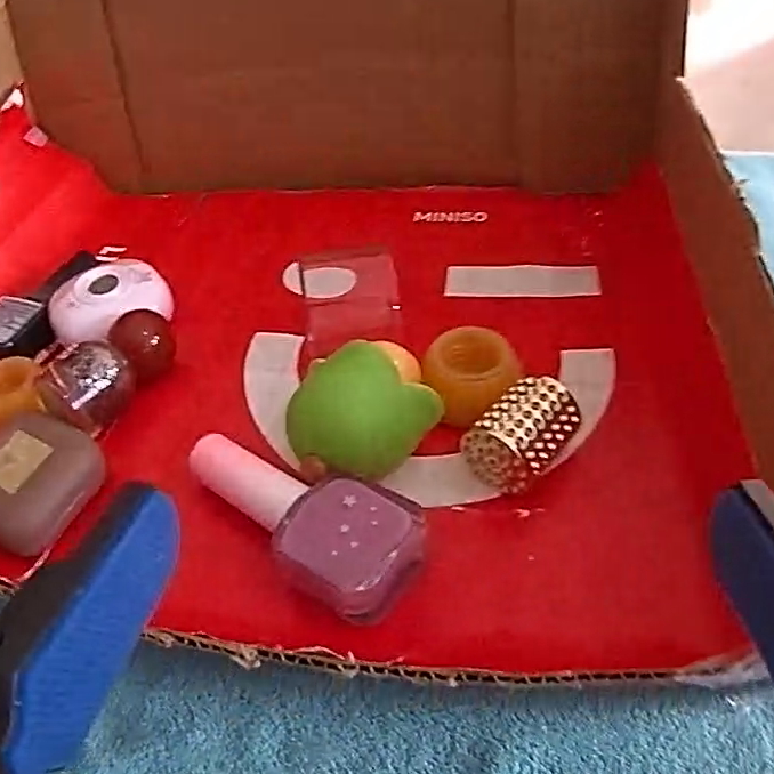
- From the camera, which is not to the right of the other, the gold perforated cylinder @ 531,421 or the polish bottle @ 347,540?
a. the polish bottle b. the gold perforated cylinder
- a
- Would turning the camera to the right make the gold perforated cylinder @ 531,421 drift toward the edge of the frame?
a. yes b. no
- b
